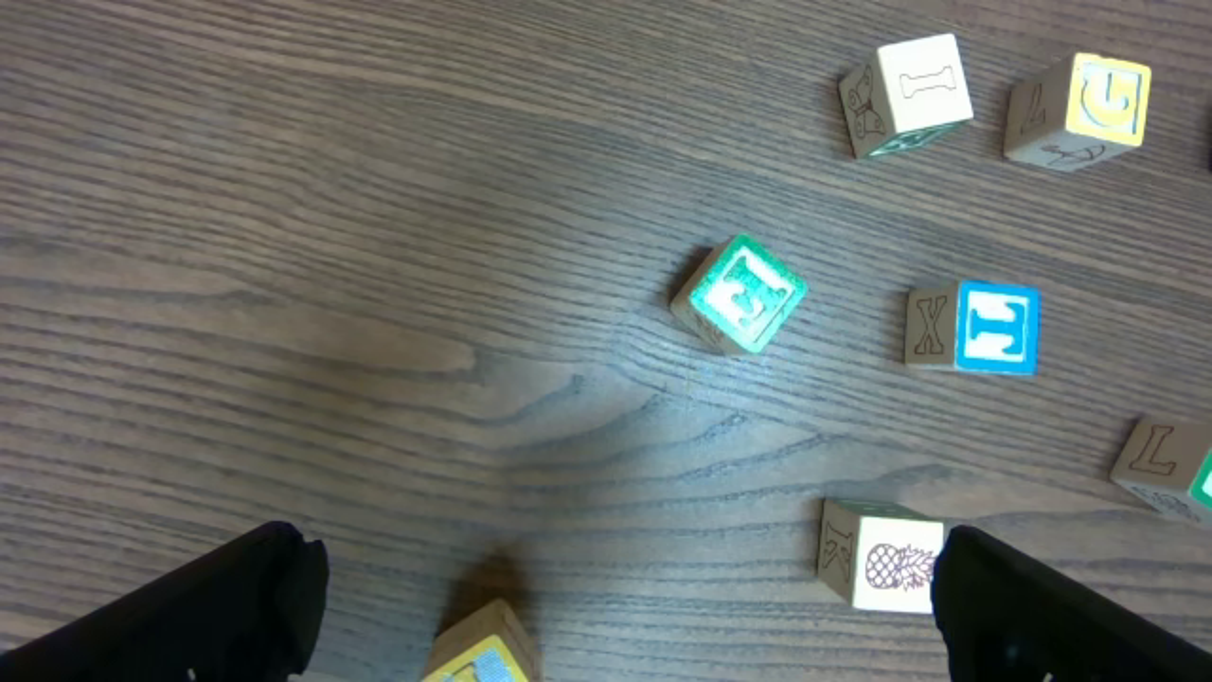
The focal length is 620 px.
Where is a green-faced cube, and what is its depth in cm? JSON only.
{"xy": [733, 304], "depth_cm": 20.2}
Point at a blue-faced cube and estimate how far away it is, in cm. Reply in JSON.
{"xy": [970, 319], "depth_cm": 20.9}
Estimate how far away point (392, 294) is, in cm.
22.1
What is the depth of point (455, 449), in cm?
22.1
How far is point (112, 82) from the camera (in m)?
0.214
